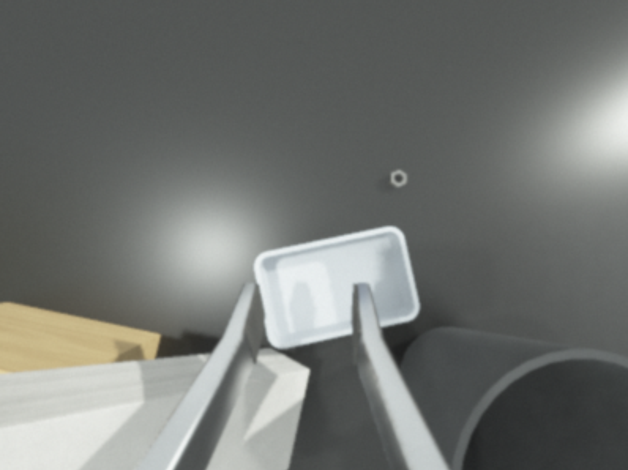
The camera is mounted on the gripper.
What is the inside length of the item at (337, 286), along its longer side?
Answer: 0.082 metres
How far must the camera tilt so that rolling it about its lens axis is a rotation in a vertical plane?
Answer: 85 degrees
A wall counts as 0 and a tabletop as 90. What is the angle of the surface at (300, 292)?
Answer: 90 degrees
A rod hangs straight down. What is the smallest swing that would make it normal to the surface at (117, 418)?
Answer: 47 degrees
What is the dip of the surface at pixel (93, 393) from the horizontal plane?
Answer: 90 degrees
